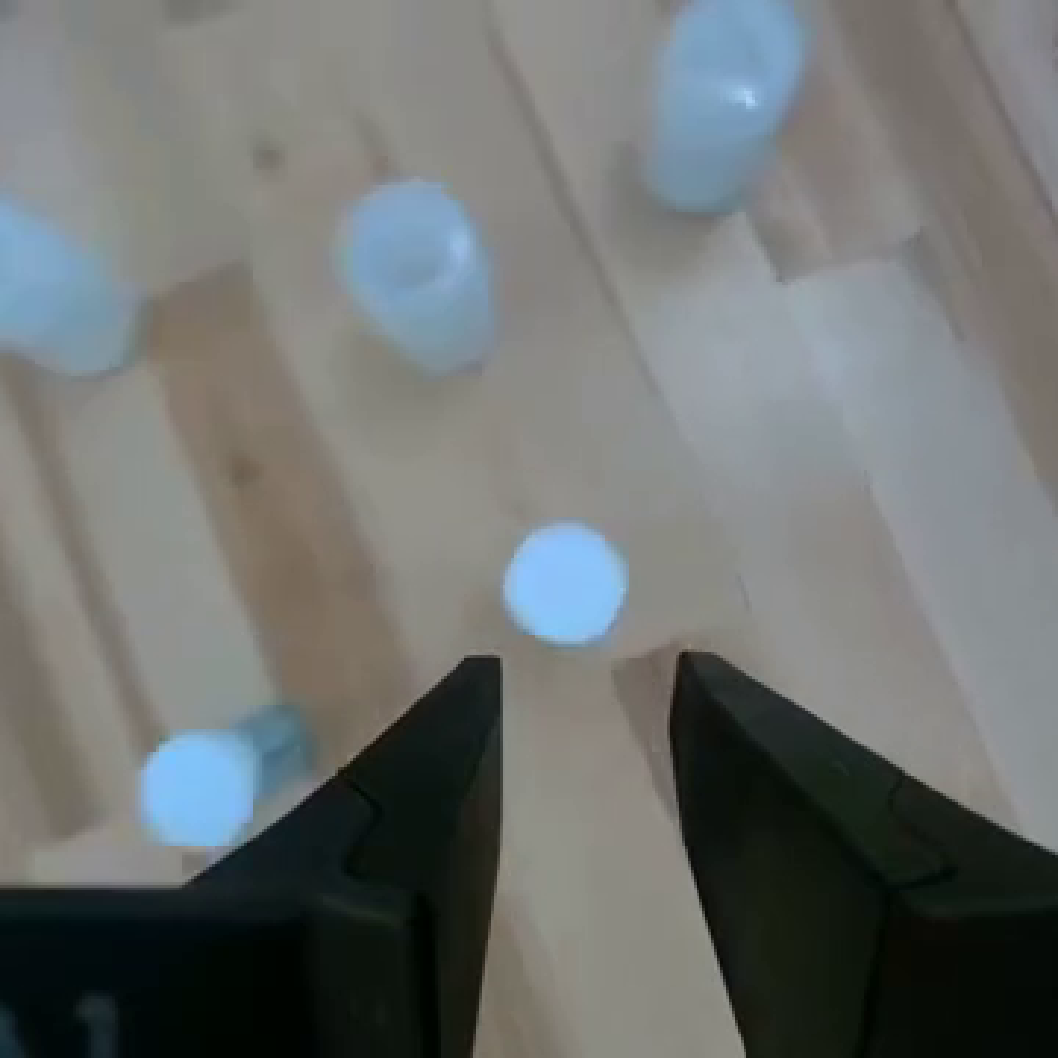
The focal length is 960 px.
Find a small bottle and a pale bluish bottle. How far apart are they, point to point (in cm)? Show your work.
Small bottle: pixel (13, 289), depth ≈ 22.6 cm
Pale bluish bottle: pixel (733, 60), depth ≈ 21.7 cm
Gap in the image plane ≈ 17.6 cm
Depth gap = 22.6 - 21.7 = 0.9 cm
Distance = √(gap in the image plane² + depth gap²) = √(17.6² + 0.9²) = 17.6 cm
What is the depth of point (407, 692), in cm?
27.4
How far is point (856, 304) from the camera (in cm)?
27.1
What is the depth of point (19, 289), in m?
0.227
